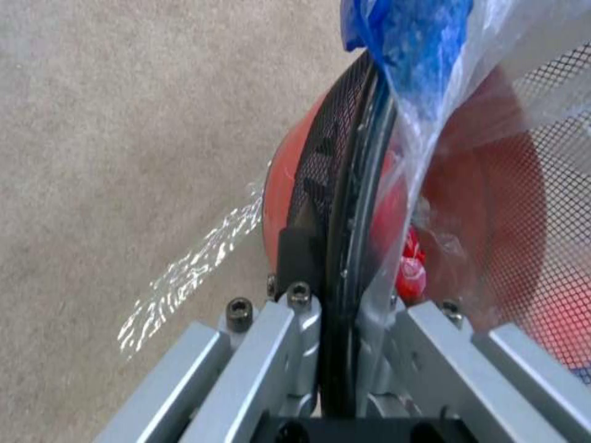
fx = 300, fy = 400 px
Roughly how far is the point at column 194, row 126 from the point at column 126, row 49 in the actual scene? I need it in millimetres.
135 millimetres

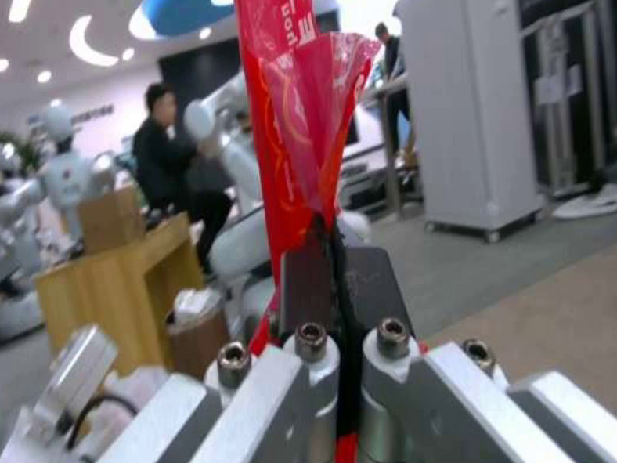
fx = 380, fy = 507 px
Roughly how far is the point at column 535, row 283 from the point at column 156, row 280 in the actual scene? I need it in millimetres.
1408 millimetres

